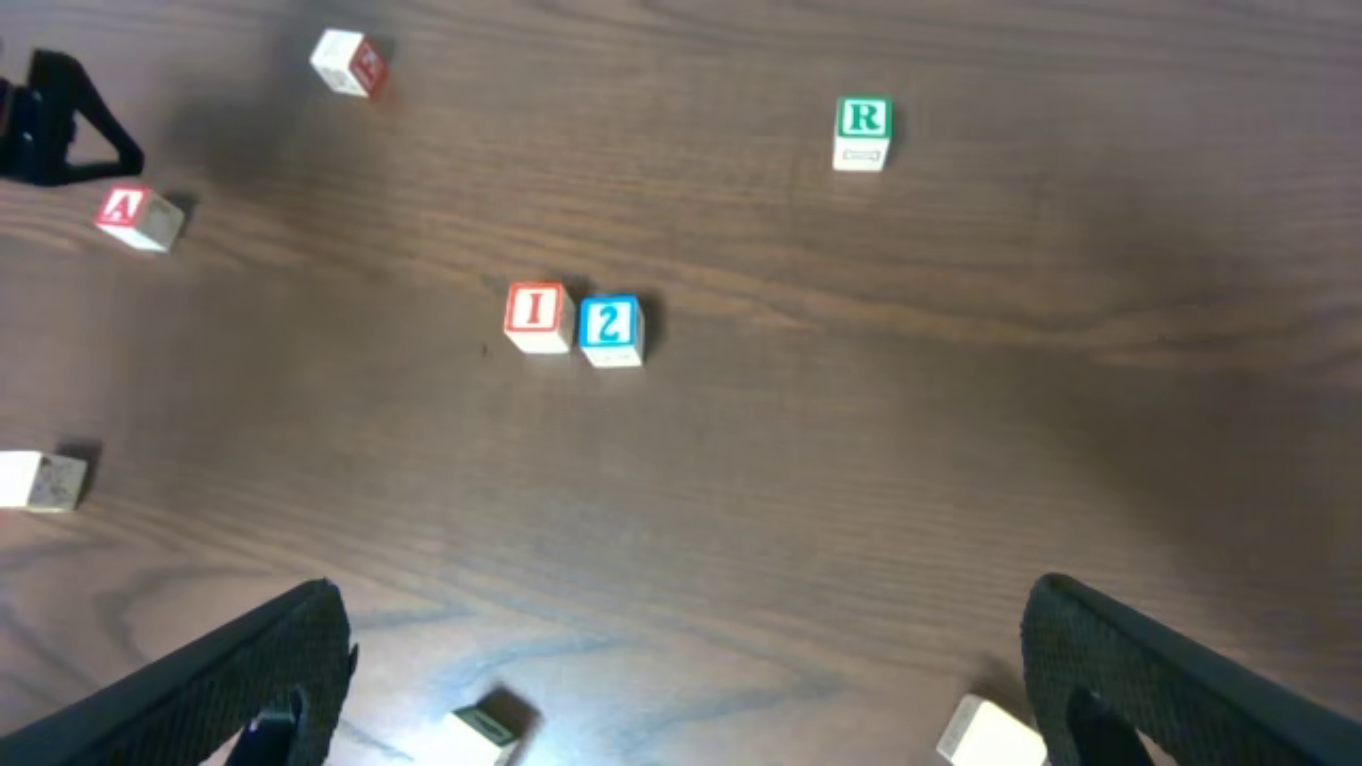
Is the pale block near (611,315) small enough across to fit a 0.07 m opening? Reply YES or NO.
YES.
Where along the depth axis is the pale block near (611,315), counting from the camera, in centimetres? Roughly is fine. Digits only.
37
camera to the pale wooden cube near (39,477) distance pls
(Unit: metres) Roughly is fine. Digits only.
0.39
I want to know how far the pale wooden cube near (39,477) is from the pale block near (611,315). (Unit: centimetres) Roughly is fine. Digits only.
34
